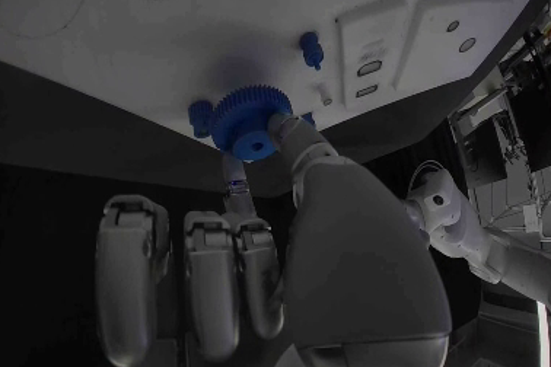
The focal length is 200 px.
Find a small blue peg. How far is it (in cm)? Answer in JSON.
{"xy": [312, 53], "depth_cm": 11.7}
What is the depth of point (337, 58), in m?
0.146
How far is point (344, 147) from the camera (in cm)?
39.6
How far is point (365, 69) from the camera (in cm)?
15.4
